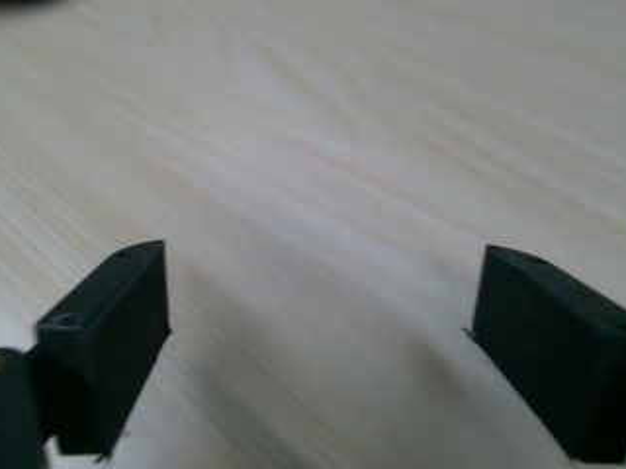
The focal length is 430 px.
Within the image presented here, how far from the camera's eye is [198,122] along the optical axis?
15.5 centimetres

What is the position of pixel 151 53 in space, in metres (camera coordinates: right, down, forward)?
(-0.068, -0.076, 0.173)

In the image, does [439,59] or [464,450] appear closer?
[464,450]

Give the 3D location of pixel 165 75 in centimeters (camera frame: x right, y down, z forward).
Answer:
(-6.0, -6.5, 16.8)

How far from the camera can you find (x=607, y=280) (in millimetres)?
130

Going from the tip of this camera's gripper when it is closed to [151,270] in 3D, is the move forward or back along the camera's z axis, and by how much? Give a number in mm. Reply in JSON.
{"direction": "back", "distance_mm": 31}

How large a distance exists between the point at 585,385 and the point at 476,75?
0.447ft

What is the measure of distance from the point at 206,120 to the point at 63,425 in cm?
11.8

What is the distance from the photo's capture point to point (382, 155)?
0.15 m

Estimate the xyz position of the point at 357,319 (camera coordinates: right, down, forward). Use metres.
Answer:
(0.012, 0.024, 0.120)

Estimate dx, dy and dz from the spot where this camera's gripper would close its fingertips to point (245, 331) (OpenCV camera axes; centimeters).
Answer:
(-1.9, 2.0, 0.4)

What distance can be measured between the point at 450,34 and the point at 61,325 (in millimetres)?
185

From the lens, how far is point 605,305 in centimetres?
7.2

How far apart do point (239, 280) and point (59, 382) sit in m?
0.07

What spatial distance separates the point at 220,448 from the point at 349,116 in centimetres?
11.7

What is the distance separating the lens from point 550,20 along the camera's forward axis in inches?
7.49

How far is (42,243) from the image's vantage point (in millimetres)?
128

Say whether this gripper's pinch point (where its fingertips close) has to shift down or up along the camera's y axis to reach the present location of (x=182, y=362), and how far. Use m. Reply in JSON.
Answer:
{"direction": "down", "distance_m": 0.028}

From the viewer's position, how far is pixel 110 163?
14.5 centimetres

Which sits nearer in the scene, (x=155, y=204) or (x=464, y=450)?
(x=464, y=450)

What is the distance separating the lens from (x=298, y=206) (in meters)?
0.14

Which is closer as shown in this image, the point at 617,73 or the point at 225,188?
the point at 225,188

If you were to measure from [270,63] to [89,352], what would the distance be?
0.14m

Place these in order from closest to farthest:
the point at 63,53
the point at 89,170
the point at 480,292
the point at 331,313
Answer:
the point at 480,292, the point at 331,313, the point at 89,170, the point at 63,53

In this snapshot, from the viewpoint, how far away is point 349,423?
0.11 meters

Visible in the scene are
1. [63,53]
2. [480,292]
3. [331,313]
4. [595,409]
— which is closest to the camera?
[595,409]

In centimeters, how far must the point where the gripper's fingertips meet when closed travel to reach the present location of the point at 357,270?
2.0
